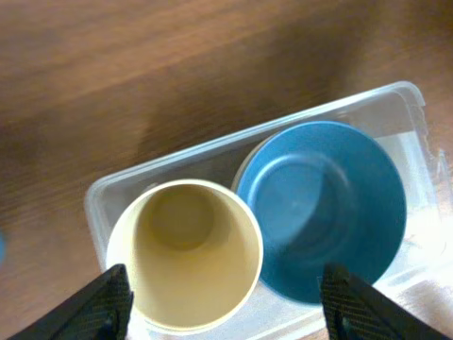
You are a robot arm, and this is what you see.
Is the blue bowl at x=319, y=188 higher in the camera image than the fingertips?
Yes.
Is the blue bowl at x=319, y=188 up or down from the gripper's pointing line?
It's down.
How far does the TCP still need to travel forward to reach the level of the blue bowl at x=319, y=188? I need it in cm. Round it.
Approximately 23 centimeters.
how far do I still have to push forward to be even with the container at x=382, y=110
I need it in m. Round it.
It's 0.24 meters.
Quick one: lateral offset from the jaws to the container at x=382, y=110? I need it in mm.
I'd say 159 millimeters right.
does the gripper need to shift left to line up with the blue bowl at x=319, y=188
no
